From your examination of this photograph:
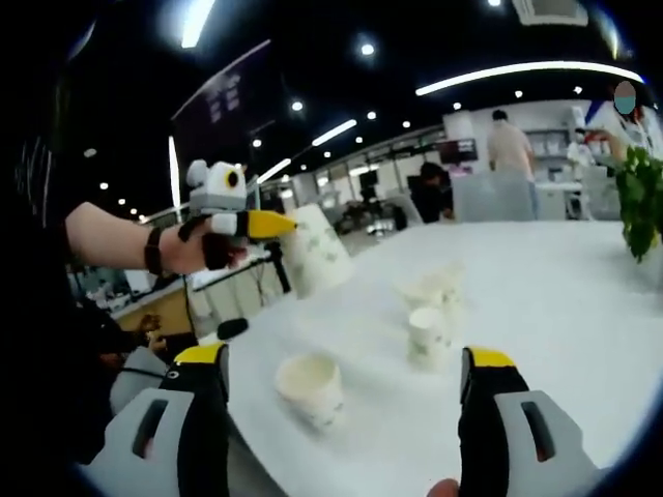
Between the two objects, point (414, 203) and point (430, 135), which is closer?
point (414, 203)

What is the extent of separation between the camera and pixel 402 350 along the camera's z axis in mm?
329

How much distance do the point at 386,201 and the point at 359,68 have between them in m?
3.31

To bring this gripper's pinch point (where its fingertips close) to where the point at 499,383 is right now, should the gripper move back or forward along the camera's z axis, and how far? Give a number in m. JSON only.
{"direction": "back", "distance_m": 0.068}

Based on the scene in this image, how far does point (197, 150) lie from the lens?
64.7cm

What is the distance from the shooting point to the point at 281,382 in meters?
0.20

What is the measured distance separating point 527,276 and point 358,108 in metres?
4.54

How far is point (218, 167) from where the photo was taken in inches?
9.43

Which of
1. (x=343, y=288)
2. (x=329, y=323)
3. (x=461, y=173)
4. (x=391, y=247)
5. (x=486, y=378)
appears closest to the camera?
(x=486, y=378)

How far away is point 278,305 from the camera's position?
631 mm

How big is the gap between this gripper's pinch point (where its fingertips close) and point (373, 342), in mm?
270

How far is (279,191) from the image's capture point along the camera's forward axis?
18.381 ft

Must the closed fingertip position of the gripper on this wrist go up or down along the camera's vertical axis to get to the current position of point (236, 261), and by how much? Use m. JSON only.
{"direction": "up", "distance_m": 0.042}

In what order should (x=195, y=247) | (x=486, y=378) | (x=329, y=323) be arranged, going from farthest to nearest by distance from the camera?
(x=329, y=323)
(x=195, y=247)
(x=486, y=378)

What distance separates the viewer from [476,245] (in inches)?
26.94

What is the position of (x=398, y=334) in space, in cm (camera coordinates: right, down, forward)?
(10.2, 15.1, 37.4)

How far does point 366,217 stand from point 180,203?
4804mm

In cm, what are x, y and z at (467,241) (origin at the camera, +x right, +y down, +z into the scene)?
(48.2, -4.1, 75.3)

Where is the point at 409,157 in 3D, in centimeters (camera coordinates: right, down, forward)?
(174.4, -246.1, 517.8)

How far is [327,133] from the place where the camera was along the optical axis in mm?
4478

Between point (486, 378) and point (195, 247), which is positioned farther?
point (195, 247)

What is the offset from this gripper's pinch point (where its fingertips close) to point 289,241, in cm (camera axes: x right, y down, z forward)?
(-6.3, -6.6, 8.5)

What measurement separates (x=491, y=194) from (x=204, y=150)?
1289mm

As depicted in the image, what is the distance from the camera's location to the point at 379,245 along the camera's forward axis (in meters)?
1.03

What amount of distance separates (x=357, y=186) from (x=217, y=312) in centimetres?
461.7

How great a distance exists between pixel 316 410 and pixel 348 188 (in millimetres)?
5705

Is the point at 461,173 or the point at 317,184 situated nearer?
the point at 461,173
